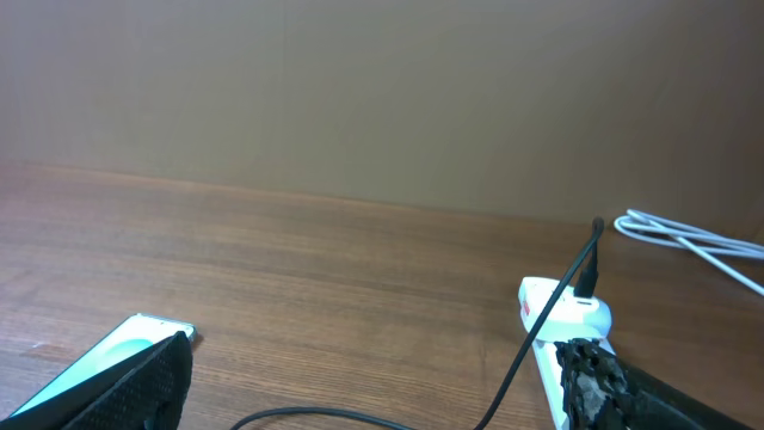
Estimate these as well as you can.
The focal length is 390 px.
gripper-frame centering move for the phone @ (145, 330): Left 20.7 centimeters / down 16.3 centimeters.
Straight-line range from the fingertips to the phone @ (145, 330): 32.6 centimeters.
